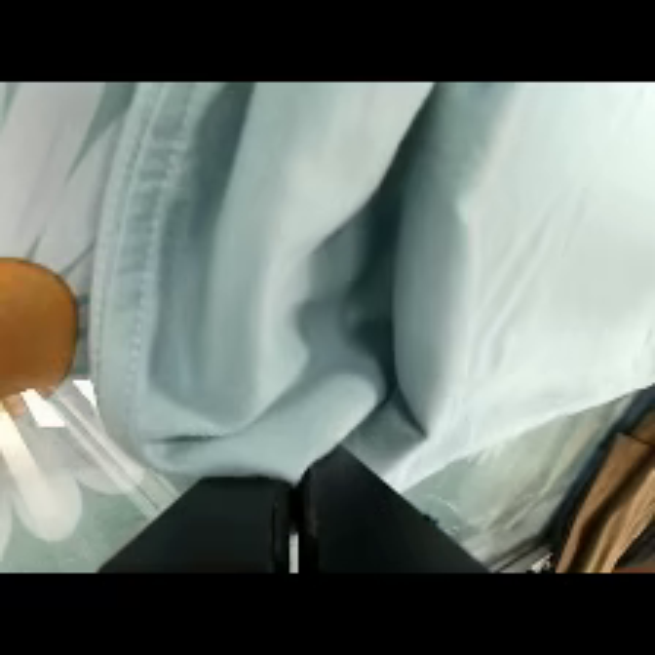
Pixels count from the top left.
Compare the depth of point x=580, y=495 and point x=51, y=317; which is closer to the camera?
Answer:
point x=51, y=317
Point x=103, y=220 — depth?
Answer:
13.0 cm
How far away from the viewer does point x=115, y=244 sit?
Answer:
13.0 cm
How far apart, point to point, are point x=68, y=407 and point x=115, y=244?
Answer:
3.8 cm
